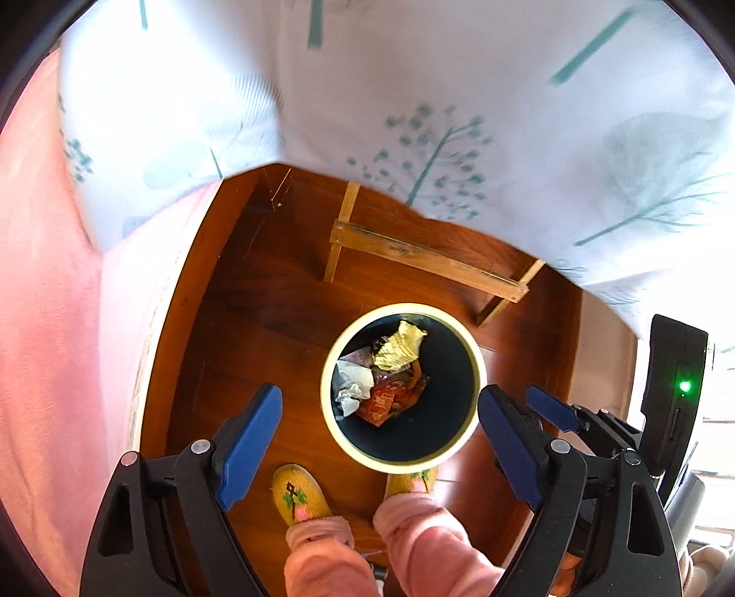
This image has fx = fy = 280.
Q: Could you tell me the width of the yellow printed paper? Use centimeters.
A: 6.5 cm.
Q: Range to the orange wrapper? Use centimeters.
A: 52.4 cm.
